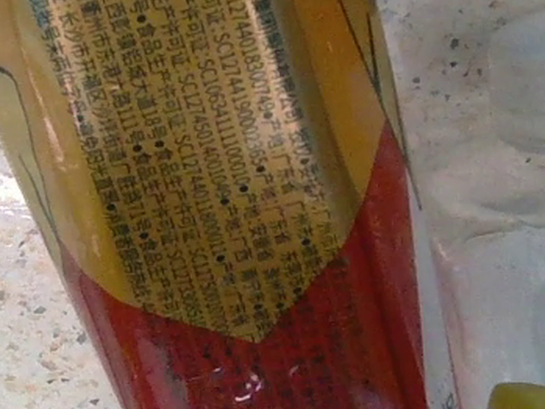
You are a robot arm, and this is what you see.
- Judging by depth only, is the spot at pixel x=42, y=66 nearer to the viewer than the spot at pixel x=516, y=2? Yes or no?
- Yes
- Find the depth of the spot at pixel x=470, y=195. [cm]
- 13.8 centimeters
- Which is at less depth: the spot at pixel x=374, y=366 or the spot at pixel x=484, y=345?
- The spot at pixel x=374, y=366
- I need to know which is nearer the camera, the spot at pixel x=533, y=263 or the spot at pixel x=344, y=277.
- The spot at pixel x=344, y=277
